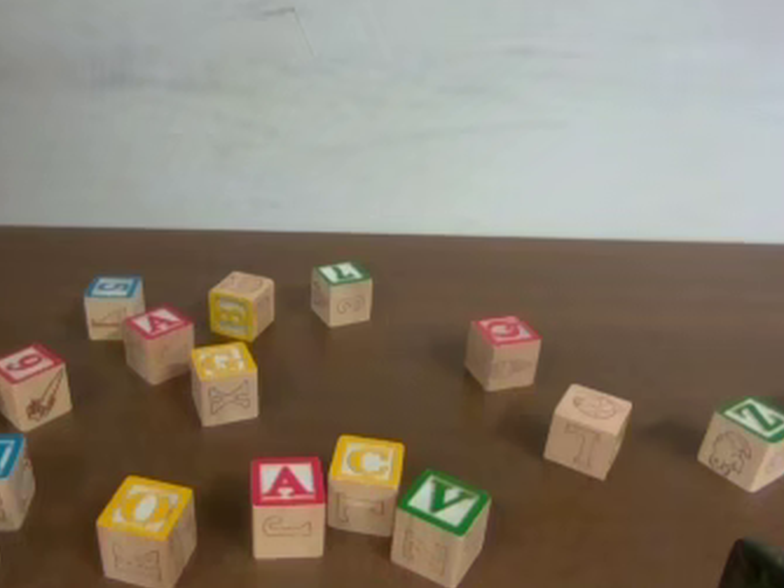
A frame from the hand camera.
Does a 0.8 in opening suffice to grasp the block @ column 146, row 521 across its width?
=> no
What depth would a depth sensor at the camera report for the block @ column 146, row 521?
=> Roughly 11.8 in from the viewpoint.
